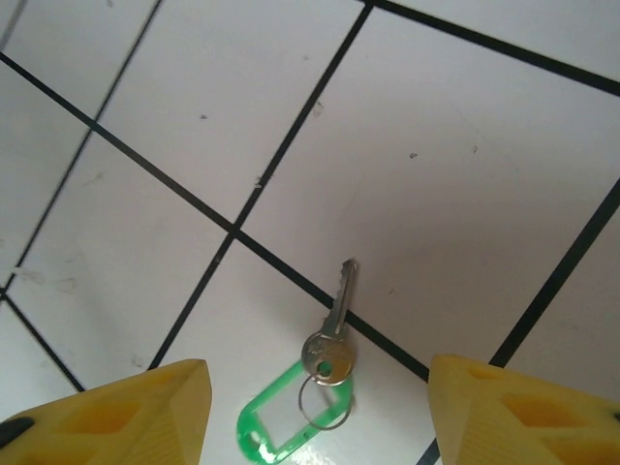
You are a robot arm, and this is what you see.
depth of the tile at <436, 194>
Use cm. Close to 12.3 centimeters.
What's the z-distance of the green-tagged key at <334, 330> from the camera, in cm? Maybe 12.8 centimeters.
What depth would a depth sensor at the camera report for the spot at <444, 100>, in cm? About 12.6 centimeters.
Which is farther from the spot the photo was taken from, the spot at <572, 355> or the spot at <42, 372>? The spot at <42, 372>, by depth.
